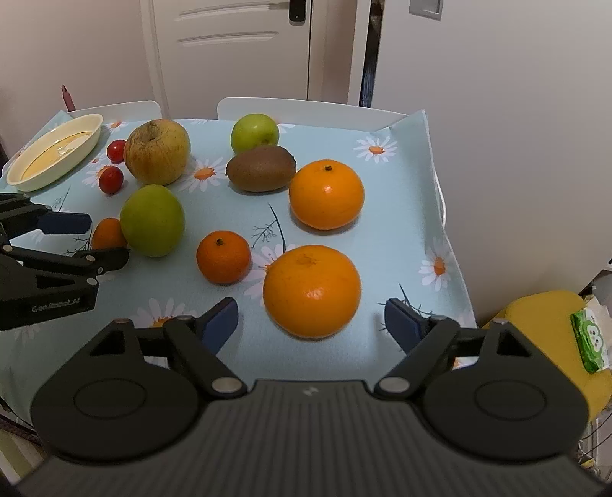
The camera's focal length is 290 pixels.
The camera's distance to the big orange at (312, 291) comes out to 6 inches.
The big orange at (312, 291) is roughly 2 inches across.
